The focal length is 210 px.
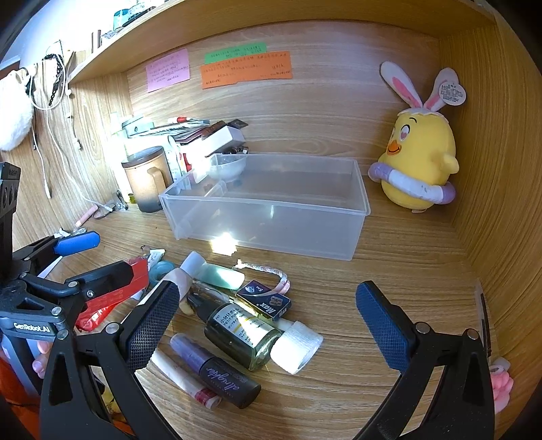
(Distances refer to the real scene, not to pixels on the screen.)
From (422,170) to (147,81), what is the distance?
25.78 inches

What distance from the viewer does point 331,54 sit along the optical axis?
11.39 inches

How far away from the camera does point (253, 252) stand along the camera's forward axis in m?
0.266

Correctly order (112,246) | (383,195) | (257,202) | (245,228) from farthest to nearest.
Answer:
1. (383,195)
2. (112,246)
3. (245,228)
4. (257,202)

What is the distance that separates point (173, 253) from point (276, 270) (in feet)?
0.515

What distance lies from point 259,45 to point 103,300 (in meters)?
0.503

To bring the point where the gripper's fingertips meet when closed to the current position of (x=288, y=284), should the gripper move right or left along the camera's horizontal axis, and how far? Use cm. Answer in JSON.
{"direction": "right", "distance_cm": 2.0}

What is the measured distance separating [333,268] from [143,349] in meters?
0.212

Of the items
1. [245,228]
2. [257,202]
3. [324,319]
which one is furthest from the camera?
[245,228]

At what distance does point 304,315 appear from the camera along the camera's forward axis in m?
0.187

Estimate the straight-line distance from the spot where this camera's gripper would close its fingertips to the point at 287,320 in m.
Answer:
0.068

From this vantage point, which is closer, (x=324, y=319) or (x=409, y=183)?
(x=324, y=319)

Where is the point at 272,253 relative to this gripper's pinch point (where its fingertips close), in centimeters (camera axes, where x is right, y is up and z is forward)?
(0.6, 0.0, 13.3)

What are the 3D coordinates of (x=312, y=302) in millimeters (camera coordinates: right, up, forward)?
(47, -79, 197)

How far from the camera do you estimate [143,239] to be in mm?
307

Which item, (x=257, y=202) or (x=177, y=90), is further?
(x=177, y=90)

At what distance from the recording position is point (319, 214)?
20.7cm

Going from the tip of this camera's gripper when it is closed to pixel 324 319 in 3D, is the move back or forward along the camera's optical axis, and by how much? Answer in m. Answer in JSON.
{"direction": "forward", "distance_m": 0.051}

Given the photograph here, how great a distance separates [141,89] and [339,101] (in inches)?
20.64

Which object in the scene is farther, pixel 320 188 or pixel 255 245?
pixel 320 188

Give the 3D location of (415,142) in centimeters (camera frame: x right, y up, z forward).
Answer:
(21.9, 12.0, 23.2)

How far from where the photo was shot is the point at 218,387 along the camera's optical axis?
0.375 feet

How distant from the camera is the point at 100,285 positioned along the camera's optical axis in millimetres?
97

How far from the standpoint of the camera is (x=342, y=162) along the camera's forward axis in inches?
12.33

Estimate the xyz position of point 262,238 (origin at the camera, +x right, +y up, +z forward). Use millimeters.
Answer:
(-5, -17, 254)

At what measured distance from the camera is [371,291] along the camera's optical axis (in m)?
0.088

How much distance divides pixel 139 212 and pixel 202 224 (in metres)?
0.221
